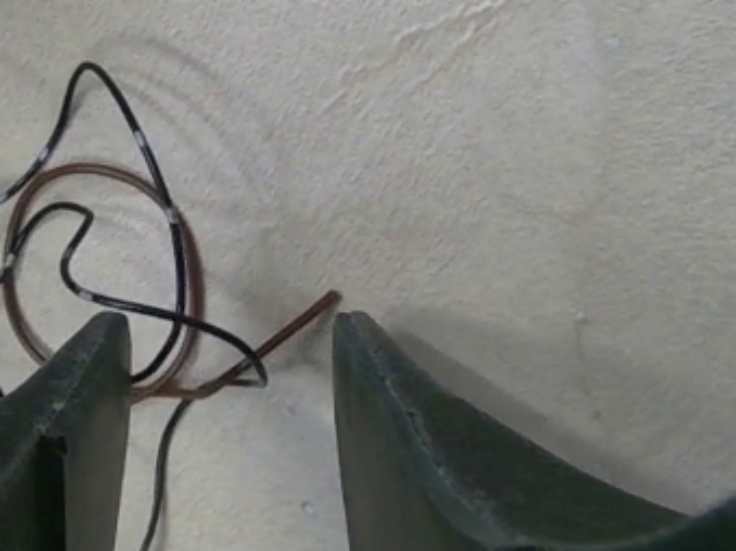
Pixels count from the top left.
What's the range from the camera to the spot at x=118, y=239?
17.0 centimetres

Which would the camera see as farther away: the spot at x=411, y=113 or the spot at x=96, y=543?
The spot at x=411, y=113

Can you tell how much farther the camera is from the spot at x=667, y=40 than from the spot at x=661, y=549?
9.1 centimetres

How far apart are the spot at x=711, y=48 and the spot at x=661, y=549 in real space, point to point?
10.5 centimetres

Tell me the distance from the viewpoint to the spot at x=711, y=48.
13.3 centimetres

Using depth, how far is the spot at x=118, y=239 from the spot at x=96, y=543?
7.4 centimetres

How much distance separates the camera from the spot at x=135, y=539?
18.8 centimetres

